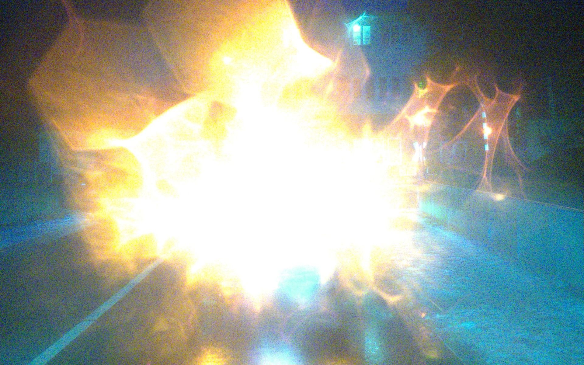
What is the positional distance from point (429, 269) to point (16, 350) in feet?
23.2

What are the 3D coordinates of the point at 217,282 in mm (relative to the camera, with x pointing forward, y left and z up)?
(10795, 753, -1069)

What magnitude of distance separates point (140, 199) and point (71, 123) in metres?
17.4

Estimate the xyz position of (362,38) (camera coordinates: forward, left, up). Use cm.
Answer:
(6090, -425, 816)

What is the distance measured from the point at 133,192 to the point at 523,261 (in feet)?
112

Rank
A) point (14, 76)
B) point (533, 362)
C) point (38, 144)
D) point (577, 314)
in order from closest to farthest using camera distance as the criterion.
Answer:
point (533, 362), point (577, 314), point (38, 144), point (14, 76)

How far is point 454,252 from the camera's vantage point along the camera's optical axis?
1641 cm

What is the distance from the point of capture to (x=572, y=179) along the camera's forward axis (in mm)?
21840

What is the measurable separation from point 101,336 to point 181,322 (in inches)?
42.5

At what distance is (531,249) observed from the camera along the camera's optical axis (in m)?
14.0

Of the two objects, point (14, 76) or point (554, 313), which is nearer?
point (554, 313)

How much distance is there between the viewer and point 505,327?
9238 millimetres

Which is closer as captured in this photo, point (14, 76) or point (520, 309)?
point (520, 309)

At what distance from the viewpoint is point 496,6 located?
21841mm

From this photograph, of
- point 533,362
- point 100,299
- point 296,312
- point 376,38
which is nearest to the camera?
point 533,362

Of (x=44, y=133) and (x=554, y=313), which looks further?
(x=44, y=133)

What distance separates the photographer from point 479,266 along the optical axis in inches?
573

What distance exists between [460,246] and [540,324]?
27.0 feet

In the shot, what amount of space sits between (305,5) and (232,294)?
53002 mm

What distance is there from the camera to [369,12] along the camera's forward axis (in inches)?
2391

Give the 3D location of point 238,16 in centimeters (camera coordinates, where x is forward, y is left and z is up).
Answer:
(6216, 307, 963)

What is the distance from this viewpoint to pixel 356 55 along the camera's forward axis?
60913mm

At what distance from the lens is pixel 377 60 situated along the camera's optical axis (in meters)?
60.6
